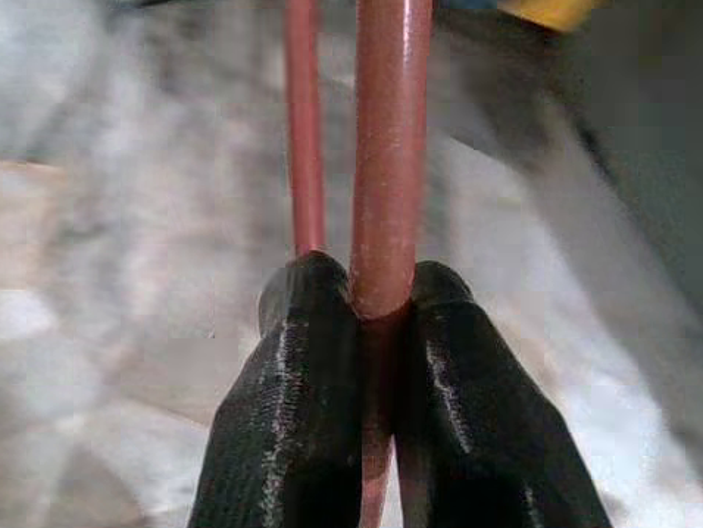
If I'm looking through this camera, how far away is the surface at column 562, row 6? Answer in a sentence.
The scene depth at the surface at column 562, row 6 is 82.5 cm.
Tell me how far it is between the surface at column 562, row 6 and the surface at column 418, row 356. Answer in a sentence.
The Euclidean distance from the surface at column 562, row 6 to the surface at column 418, row 356 measures 87.7 cm.
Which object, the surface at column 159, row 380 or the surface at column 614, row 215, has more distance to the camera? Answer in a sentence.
Of the pair the surface at column 159, row 380 and the surface at column 614, row 215, the one farther out is the surface at column 614, row 215.
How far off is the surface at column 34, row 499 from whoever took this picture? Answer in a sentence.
Relative to the camera, the surface at column 34, row 499 sits at a depth of 72.6 cm.
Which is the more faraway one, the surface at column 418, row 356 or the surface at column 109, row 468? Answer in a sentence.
Checking the surface at column 418, row 356 against the surface at column 109, row 468, the farther from the camera turns out to be the surface at column 109, row 468.
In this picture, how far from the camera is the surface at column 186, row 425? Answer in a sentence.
The surface at column 186, row 425 appears at a camera distance of 76.5 cm.
